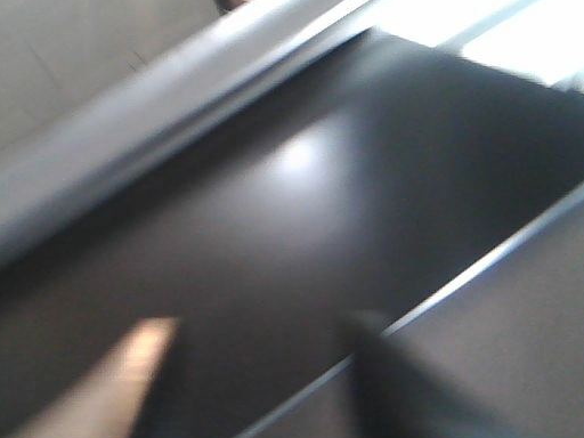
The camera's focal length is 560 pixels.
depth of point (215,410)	8 inches
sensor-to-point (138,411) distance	3 inches
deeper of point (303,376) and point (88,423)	Point (303,376)
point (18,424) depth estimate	11 inches
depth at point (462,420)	3 inches
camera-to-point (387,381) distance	4 inches
